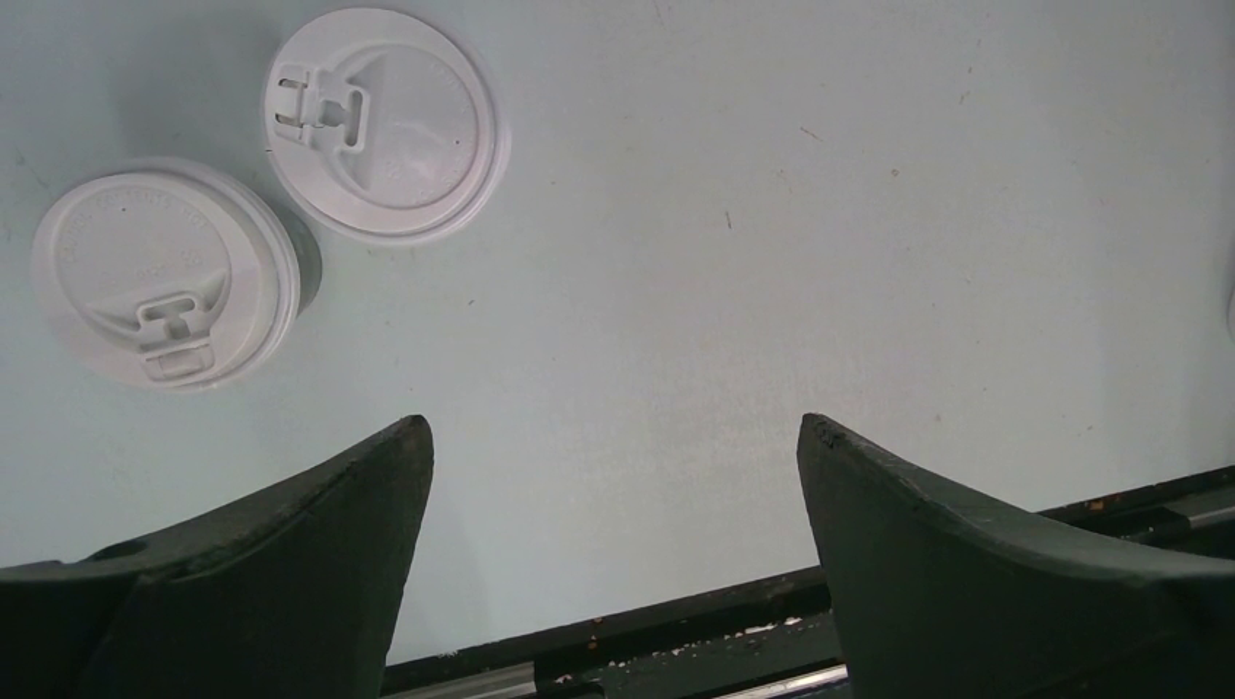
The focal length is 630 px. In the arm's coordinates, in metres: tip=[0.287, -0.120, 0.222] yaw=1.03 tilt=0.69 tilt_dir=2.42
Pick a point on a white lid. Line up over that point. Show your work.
White lid: pixel (388, 144)
Where the gripper would land: (562, 309)
Gap right in the image ≈ -0.069 m
Gap up in the image ≈ 0.078 m
Image right, in the arm's axes = (cos(yaw), sin(yaw)) = (cos(1.03), sin(1.03)) = (0.515, 0.857)
Image up, in the arm's axes = (-sin(yaw), cos(yaw)) = (-0.857, 0.515)
Move = gap right · image right + gap up · image up = -0.069 · (0.515, 0.857) + 0.078 · (-0.857, 0.515) = (-0.102, -0.019) m
Goal = tip + move = (0.287, -0.120) + (-0.102, -0.019) = (0.185, -0.139) m
Distance to move = √((-0.102)² + (-0.019)²) = 0.104 m
Lined up before the move (within 0.02 m)? 0.104 ≥ 0.02, so no
